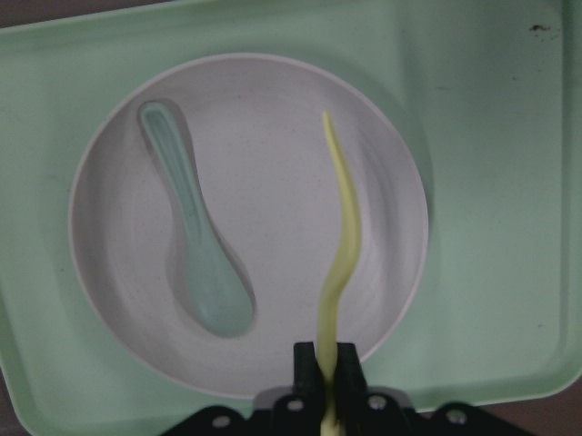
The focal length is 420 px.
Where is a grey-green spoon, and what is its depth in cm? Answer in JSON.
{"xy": [223, 308], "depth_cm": 25.6}
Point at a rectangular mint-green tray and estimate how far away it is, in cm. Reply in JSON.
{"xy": [476, 81], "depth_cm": 23.8}
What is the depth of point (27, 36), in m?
0.227
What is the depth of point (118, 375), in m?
0.274
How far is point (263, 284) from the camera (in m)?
0.259
